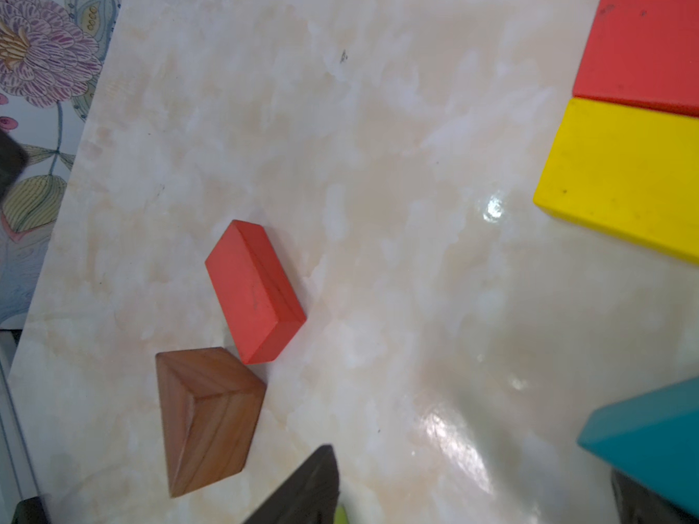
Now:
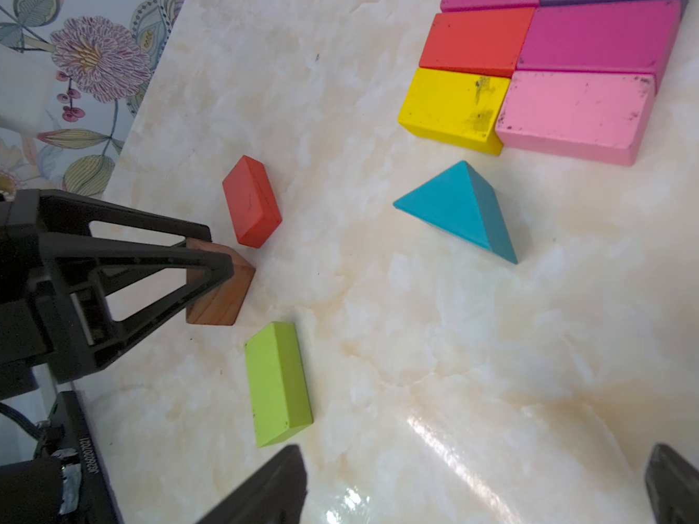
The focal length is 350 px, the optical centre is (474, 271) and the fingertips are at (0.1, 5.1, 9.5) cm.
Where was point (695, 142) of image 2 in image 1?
out of view
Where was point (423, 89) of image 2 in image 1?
[590, 145]
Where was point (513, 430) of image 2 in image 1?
out of view
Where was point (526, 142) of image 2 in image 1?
out of view
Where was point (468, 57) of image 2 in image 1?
out of view
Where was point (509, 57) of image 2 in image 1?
out of view
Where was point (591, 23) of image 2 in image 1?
out of view
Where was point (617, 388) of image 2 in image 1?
out of view
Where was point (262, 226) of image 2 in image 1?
[276, 335]
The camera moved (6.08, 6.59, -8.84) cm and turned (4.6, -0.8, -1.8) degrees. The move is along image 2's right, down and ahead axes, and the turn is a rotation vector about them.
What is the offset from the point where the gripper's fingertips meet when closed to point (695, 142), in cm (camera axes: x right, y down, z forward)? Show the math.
Match in image 1: out of view, so can't triangulate
Depth by eye ≈ 13.4 cm
Right of the camera ≈ 8.5 cm
Down from the camera ≈ -4.6 cm
From the fingertips = (right, down, depth) - fingertips = (8.5, -4.6, 13.4) - (0.1, 5.1, 9.5) = (8.4, -9.7, 3.9) cm
Would the fingertips close on that exact spot? no
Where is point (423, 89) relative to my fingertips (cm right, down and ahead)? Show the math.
Match in image 1: (590, 145)
Lens distortion: small
Corrected for the turn = (590, 145) rotated by (-4.6, 0.8, 1.8) degrees = (596, 179)
Disparity in x = 596 - 423 = 173 px
Pixels from centre = 596 - 474 = 122 px
Depth = (focal length * move right - pixels from centre * move ahead) / disparity = (350 * 6.08 - 122 * (-8.84)) / 173 = (2128 - (-1078.48)) / 173 = 3206.48 / 173 = 18.5 cm
Right of the camera ≈ -2.7 cm
Down from the camera ≈ -9.0 cm
From the fingertips = (right, down, depth) - fingertips = (-2.7, -9.0, 18.5) - (0.1, 5.1, 9.5) = (-2.8, -14.1, 9.0) cm
Would the fingertips close on that exact spot? no
